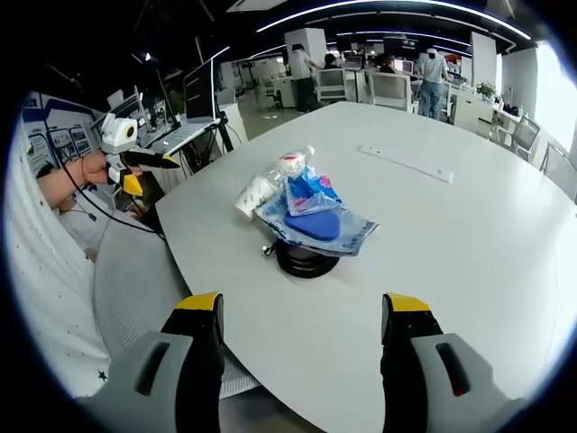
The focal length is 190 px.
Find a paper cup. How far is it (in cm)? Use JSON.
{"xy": [257, 193], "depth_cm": 37.8}
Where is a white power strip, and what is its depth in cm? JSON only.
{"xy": [442, 175], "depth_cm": 40.0}
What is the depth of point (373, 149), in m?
0.54
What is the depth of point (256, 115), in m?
4.03
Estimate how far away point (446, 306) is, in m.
0.19
